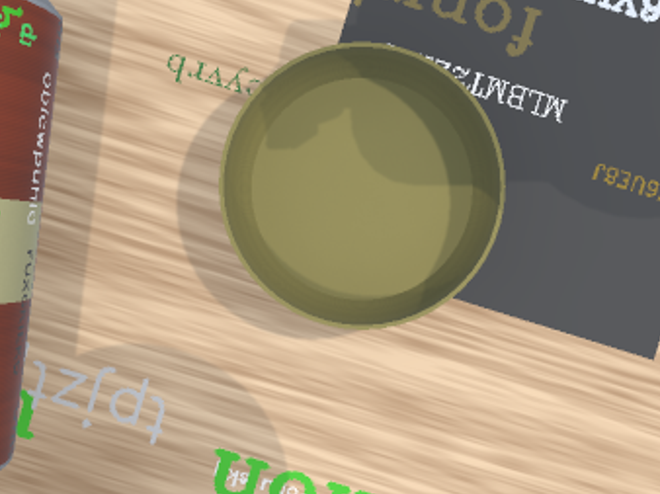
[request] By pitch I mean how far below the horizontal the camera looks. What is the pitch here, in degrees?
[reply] 88
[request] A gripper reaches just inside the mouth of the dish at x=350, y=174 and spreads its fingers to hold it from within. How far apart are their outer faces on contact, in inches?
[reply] 3
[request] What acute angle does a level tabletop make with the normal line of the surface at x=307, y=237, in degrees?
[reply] 90
